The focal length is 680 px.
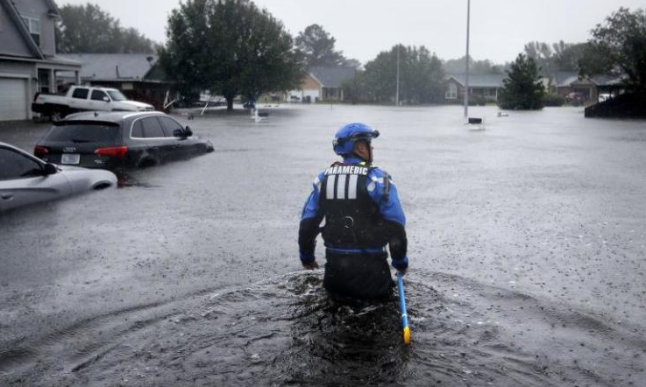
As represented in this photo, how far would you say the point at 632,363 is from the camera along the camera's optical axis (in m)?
4.66

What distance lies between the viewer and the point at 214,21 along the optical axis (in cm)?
5683

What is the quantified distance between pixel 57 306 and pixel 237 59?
172 ft

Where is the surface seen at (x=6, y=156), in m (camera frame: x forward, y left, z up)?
(9.38, 4.26, 0.50)

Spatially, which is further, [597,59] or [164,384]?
[597,59]

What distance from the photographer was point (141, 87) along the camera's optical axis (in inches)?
2341

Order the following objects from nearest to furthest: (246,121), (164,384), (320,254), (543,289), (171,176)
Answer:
(164,384)
(543,289)
(320,254)
(171,176)
(246,121)

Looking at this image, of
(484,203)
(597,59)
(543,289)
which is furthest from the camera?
(597,59)

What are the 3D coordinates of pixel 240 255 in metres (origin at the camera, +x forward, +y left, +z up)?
(7.76, 0.93, -0.70)

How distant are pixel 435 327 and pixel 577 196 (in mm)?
7652

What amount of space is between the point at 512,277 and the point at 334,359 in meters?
2.89

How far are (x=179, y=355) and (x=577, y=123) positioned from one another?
37.7m

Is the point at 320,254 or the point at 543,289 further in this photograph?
the point at 320,254

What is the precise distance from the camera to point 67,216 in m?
9.70

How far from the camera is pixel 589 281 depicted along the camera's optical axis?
6.70m

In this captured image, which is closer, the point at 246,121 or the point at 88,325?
the point at 88,325

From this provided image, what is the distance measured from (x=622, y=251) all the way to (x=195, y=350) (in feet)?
17.6

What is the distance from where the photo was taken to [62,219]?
375 inches

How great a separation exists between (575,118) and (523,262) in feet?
138

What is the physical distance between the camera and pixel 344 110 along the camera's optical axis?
61.5m

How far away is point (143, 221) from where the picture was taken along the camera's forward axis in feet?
31.7

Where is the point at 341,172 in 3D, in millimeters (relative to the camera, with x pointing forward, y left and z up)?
(4982, -136, 151)

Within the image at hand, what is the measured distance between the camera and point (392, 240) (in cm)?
506
